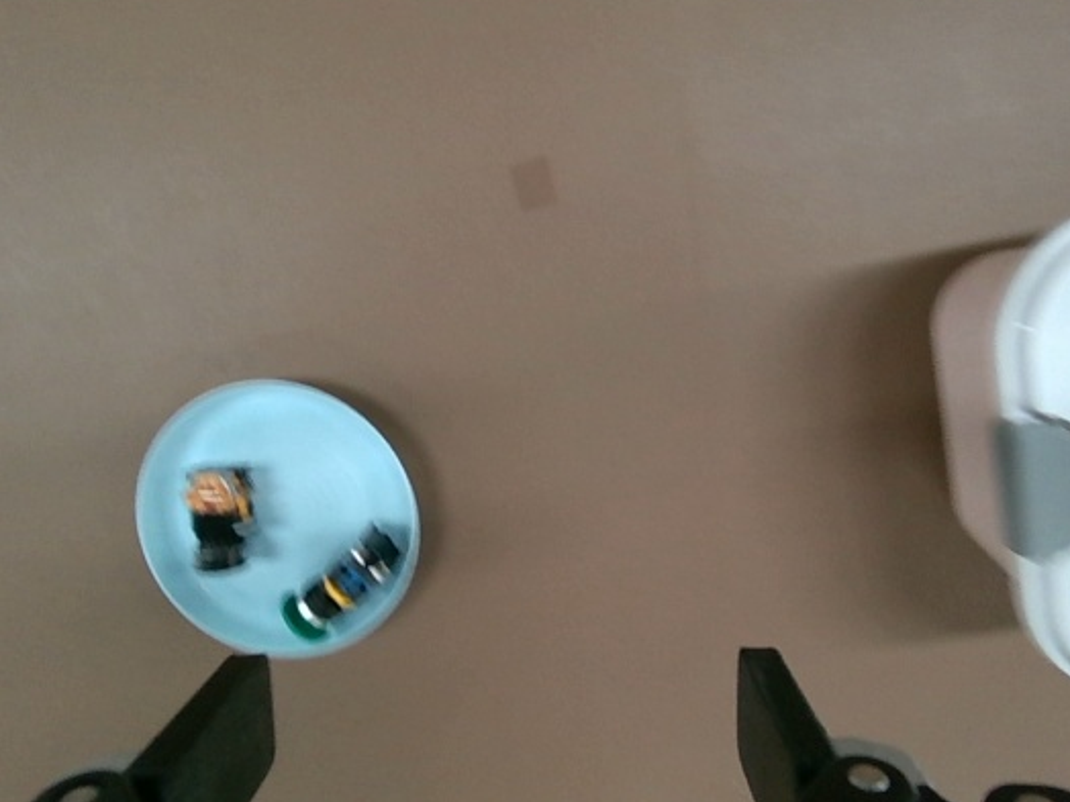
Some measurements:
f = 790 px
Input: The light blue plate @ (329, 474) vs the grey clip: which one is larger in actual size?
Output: light blue plate
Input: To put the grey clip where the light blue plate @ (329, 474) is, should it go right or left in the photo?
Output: left
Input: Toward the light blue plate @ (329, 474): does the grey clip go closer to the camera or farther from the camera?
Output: farther
